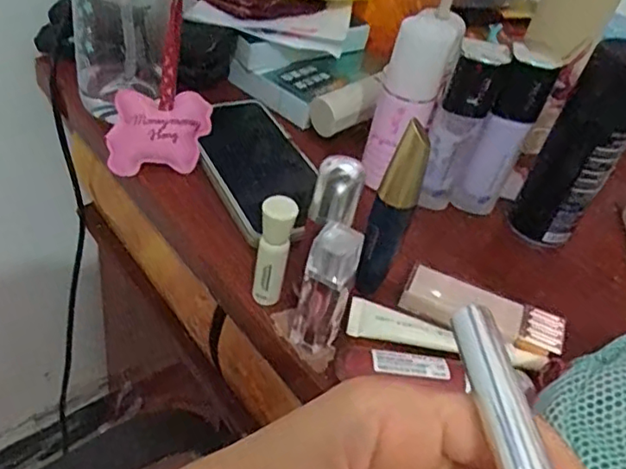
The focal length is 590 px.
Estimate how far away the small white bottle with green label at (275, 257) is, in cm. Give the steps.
Opposite edges: (284, 195), (260, 305)
Physical span ≈ 6.5 cm
Span in pixels = √((284 − 260)² + (305 − 195)²) = 113 px
Distance = focal length × physical span ÷ span in pixels = 590 × 6.5 ÷ 113 = 33.9 cm
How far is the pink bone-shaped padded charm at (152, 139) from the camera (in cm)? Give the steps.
Opposite edges: (107, 133), (209, 133)
Physical span ≈ 7.8 cm
Span in pixels = 209 − 107 = 102 px
Distance = focal length × physical span ÷ span in pixels = 590 × 7.8 ÷ 102 = 45.1 cm
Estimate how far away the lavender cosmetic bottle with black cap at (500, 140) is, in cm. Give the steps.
Opposite edges: (541, 49), (463, 211)
Physical span ≈ 12.3 cm
Span in pixels = √((541 − 463)² + (211 − 49)²) = 180 px
Distance = focal length × physical span ÷ span in pixels = 590 × 12.3 ÷ 180 = 40.3 cm
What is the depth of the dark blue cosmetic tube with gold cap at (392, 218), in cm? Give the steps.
Opposite edges: (421, 123), (364, 296)
Physical span ≈ 10.2 cm
Span in pixels = √((421 − 364)² + (296 − 123)²) = 182 px
Distance = focal length × physical span ÷ span in pixels = 590 × 10.2 ÷ 182 = 33.1 cm
